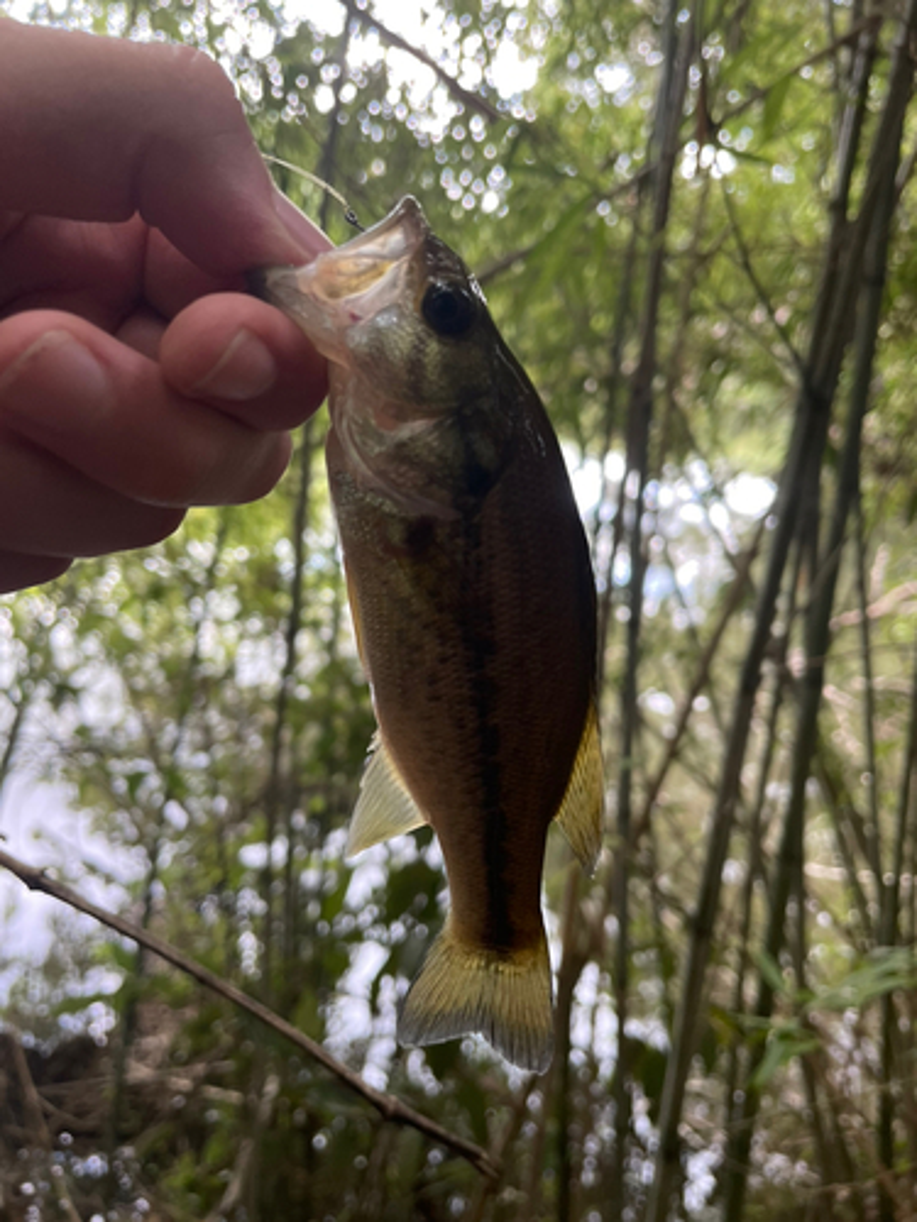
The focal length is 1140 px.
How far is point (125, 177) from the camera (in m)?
0.175
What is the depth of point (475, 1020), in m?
0.183
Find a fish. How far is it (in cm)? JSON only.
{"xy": [460, 614], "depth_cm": 18.0}
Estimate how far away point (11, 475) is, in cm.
17.6
